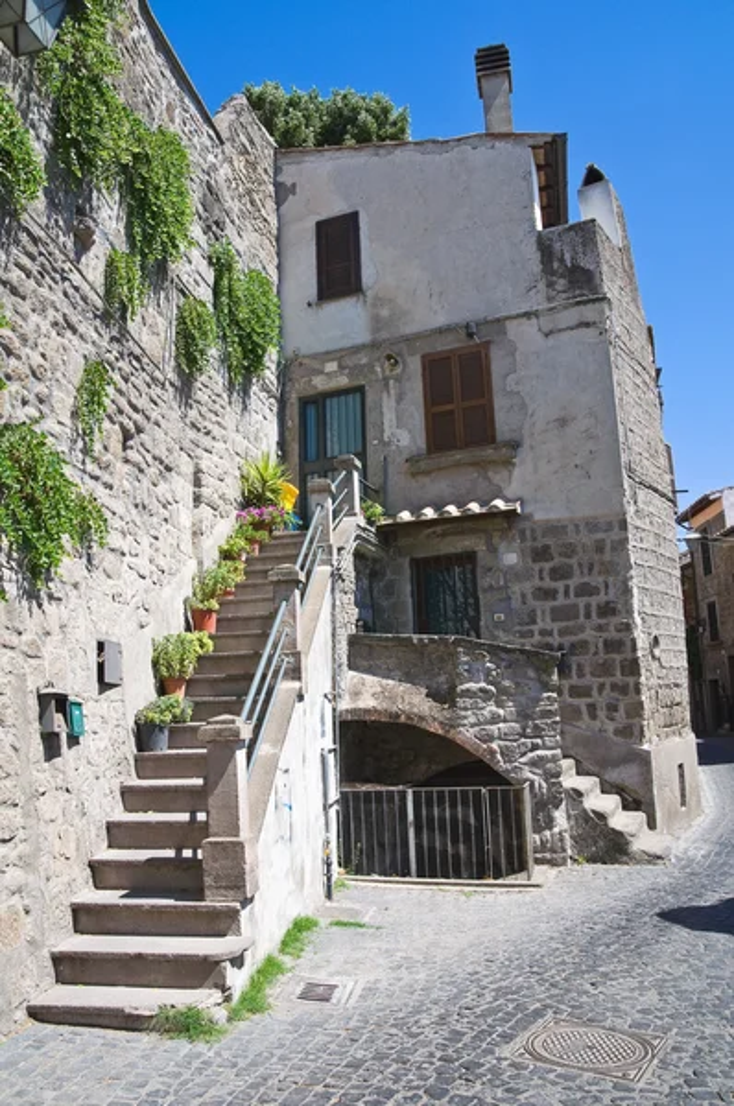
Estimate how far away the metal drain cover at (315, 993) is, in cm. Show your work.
Edge pixels: (300, 990), (335, 993)
Actual size: about 22.0 cm
Size in pixels = sqrt((335 - 300)^2 + (993 - 990)^2) = 35 px
Focal length: about 870 px
Depth = focal length * actual size / size in pixels = 870 * 22.0 / 35 = 546.9 cm
